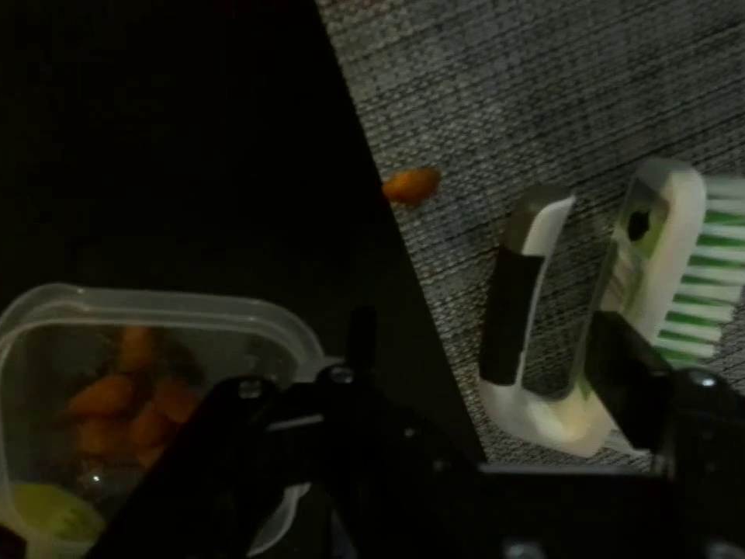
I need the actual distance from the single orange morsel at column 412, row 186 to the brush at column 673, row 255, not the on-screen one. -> I get 7.6cm.
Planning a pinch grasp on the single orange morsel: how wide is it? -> I'd estimate 1.2cm.
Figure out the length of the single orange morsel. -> About 1.8cm.
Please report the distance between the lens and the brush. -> Its depth is about 15.9cm.
